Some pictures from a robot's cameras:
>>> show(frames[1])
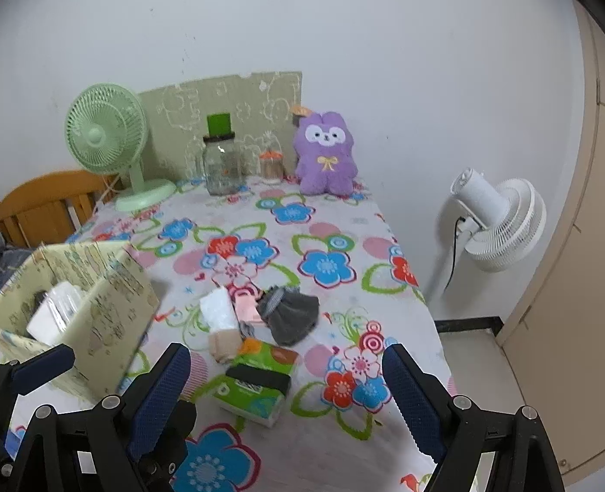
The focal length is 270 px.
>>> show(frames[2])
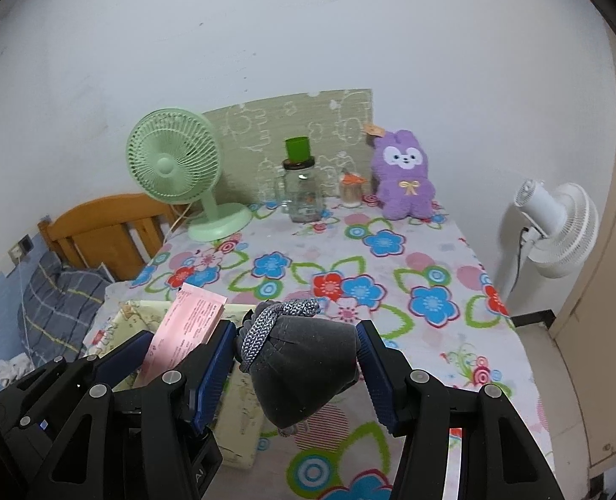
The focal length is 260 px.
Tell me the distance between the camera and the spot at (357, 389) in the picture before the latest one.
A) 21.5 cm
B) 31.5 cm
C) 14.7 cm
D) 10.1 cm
A)
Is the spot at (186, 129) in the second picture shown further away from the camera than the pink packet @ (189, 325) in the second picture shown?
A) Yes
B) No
A)
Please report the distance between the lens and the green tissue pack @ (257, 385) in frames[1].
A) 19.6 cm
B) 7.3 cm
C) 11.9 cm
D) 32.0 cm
A)
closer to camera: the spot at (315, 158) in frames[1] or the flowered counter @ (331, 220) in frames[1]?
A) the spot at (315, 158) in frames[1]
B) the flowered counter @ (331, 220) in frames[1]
B)
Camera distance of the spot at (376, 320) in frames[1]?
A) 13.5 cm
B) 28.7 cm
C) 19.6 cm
B)
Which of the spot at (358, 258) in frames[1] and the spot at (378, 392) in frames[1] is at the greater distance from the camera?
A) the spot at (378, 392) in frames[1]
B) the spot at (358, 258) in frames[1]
B)
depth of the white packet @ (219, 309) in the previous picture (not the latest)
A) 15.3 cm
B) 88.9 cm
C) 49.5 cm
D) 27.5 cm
D)
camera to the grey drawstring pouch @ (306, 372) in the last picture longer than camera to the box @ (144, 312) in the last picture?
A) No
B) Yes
A)
